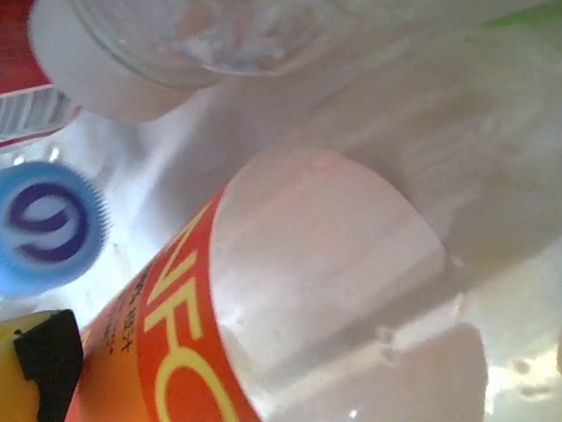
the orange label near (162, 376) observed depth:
8.0 cm
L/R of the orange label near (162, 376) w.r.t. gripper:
left
